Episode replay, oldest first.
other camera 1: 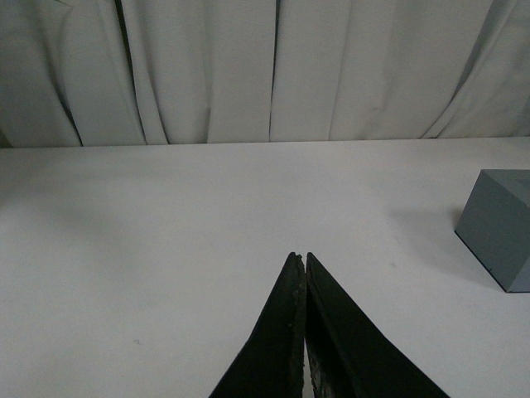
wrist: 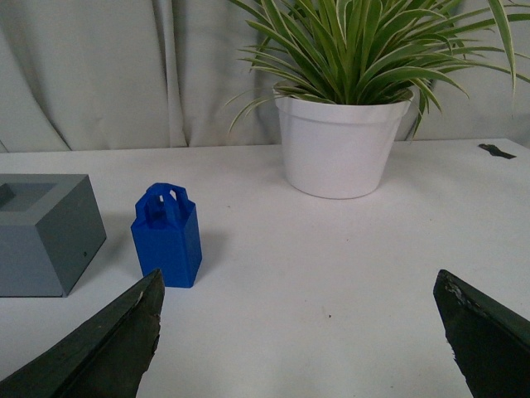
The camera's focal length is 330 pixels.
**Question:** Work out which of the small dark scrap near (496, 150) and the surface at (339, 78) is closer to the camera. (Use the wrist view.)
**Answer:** The surface at (339, 78) is the nearer one.

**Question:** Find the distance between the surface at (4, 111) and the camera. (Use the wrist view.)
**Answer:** It's roughly 541 mm from the lens.

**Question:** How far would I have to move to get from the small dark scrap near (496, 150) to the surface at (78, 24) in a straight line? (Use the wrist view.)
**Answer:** Just about 748 mm.

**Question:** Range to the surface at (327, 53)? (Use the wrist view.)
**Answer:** Approximately 385 mm.

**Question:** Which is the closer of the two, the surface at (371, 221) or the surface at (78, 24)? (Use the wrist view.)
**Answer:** The surface at (371, 221) is the nearer one.

